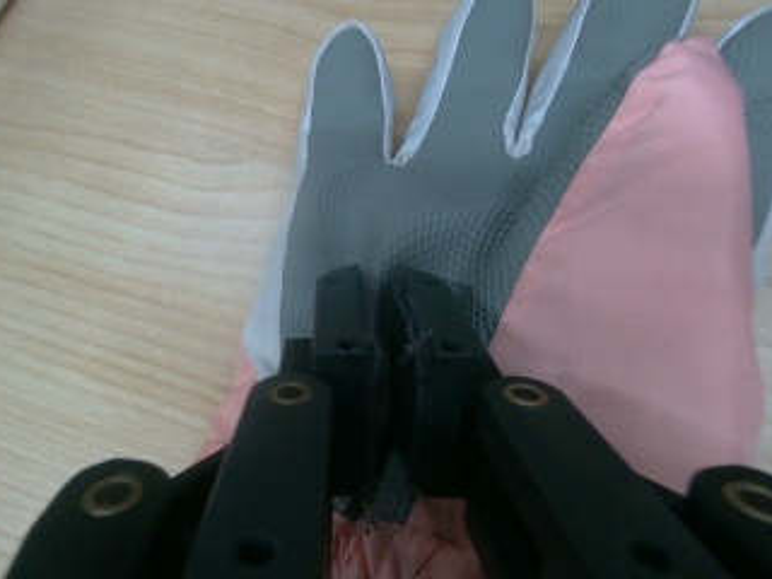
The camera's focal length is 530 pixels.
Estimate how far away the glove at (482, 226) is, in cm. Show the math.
Actual span ≈ 9.3 cm
Endpoints: (288, 211), (769, 250)
Span in the image = √((769 - 288)² + (250 - 211)²) = 483 px
Depth = focal length × actual span / span in the image = 530 × 9.3 / 483 = 10.2 cm
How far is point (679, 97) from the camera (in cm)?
9.6
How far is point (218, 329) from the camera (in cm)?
14.5
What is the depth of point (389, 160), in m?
0.129
